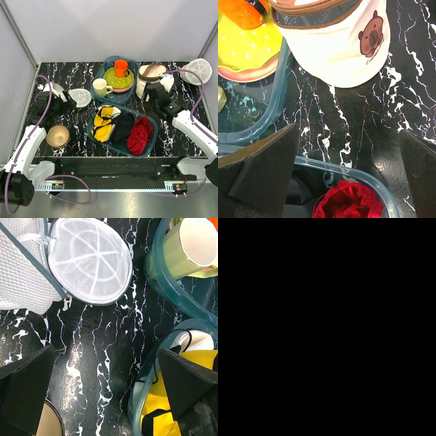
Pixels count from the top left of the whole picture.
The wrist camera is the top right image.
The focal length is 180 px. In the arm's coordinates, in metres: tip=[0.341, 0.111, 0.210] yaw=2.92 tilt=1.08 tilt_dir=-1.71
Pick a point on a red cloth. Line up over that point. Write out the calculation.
Red cloth: pixel (347, 199)
Going straight down, the gripper lands at: (362, 141)
Error right in the picture ≈ -0.021 m
Error up in the picture ≈ -0.088 m
Picture right, in the arm's axes = (cos(yaw), sin(yaw)) = (cos(2.92), sin(2.92)) = (-0.976, 0.220)
Picture up, in the arm's axes = (-sin(yaw), cos(yaw)) = (-0.220, -0.976)
Move = error right × picture right + error up × picture up = -0.021 × (-0.976, 0.220) + (-0.088) × (-0.220, -0.976) = (0.040, 0.081) m
Target = tip + move = (0.341, 0.111) + (0.040, 0.081) = (0.381, 0.192) m
Length of the move = √(0.040² + 0.081²) = 0.090 m
Lined up to begin with (within 0.02 m)? 0.090 ≥ 0.02, so no
